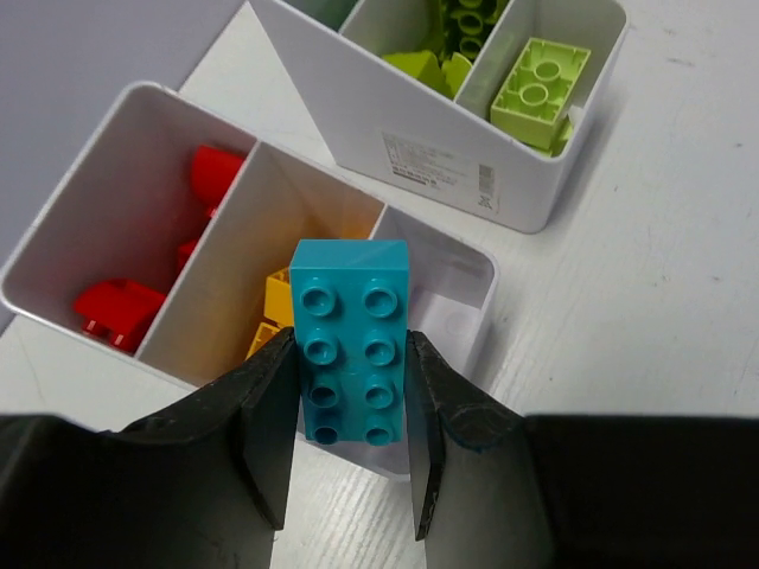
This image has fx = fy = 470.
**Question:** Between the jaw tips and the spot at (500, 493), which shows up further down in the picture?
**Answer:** the spot at (500, 493)

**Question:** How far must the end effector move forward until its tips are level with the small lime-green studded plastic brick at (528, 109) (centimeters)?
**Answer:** 13.0

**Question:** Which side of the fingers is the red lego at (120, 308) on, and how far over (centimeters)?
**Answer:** left by 8.7

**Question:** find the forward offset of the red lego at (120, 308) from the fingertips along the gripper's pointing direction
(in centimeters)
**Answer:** 2.0

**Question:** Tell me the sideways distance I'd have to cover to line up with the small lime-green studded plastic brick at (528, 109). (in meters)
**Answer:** right by 0.081

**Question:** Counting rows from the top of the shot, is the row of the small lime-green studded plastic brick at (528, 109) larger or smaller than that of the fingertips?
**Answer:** smaller

